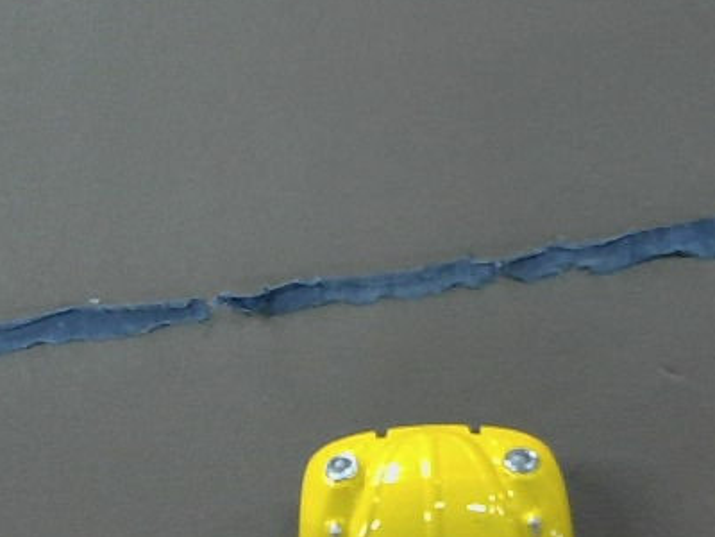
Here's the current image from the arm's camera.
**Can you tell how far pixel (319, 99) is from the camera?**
20.2 centimetres

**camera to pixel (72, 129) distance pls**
20.6 centimetres

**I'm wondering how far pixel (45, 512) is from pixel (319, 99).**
11.2 centimetres

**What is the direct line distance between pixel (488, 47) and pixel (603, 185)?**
4.4 centimetres

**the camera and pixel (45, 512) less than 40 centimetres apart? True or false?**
true

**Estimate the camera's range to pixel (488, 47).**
20.1 centimetres

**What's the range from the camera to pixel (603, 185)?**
19.2 centimetres

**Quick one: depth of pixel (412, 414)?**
18.5 centimetres

